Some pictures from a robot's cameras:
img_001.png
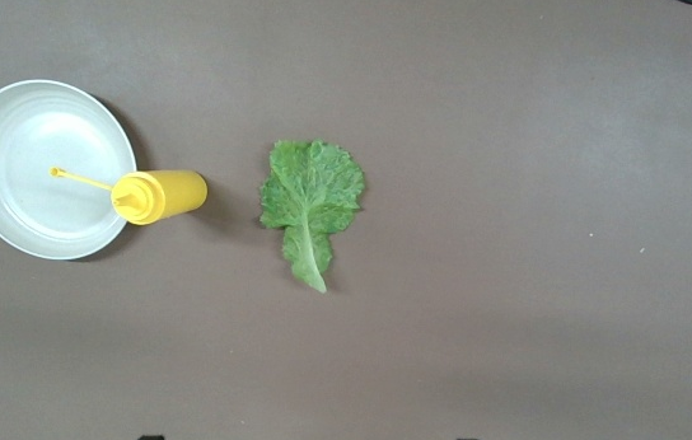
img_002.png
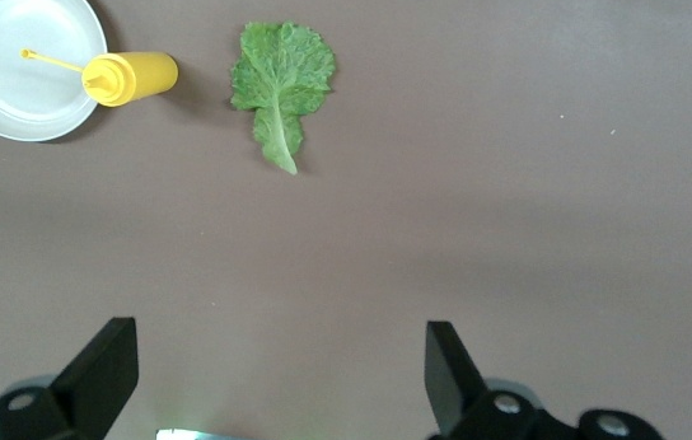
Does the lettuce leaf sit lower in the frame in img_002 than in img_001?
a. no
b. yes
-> a
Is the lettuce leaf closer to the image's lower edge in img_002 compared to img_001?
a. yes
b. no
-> b
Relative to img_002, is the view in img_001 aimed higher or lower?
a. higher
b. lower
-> a
